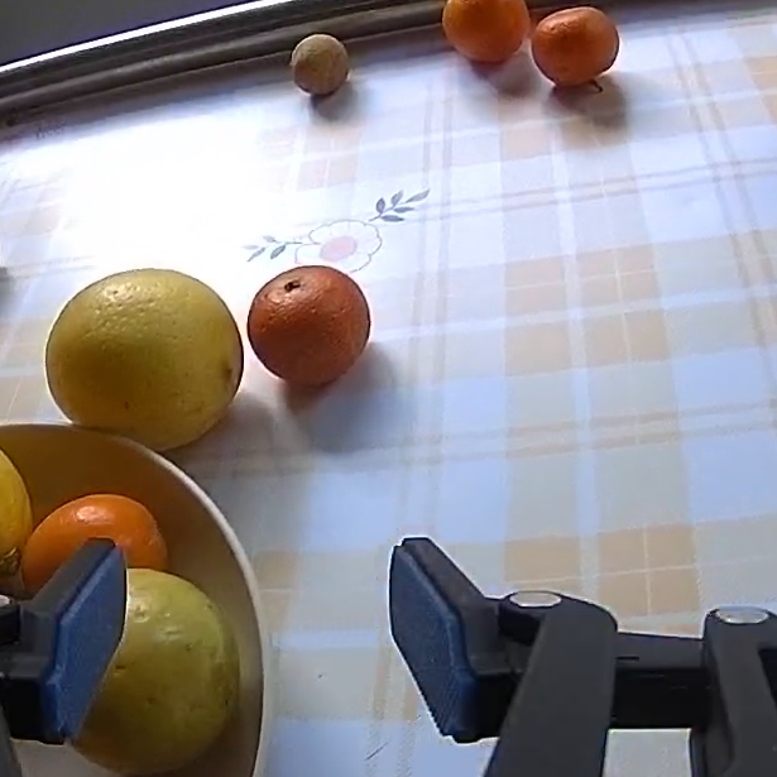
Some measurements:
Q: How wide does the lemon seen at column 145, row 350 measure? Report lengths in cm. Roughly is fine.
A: Approx. 6 cm
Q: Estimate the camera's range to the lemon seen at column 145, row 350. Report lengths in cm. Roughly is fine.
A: Approx. 26 cm
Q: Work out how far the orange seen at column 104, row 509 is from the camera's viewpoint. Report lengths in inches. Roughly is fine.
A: Approx. 10 in
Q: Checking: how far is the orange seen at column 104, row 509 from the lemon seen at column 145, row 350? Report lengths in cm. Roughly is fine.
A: Approx. 5 cm
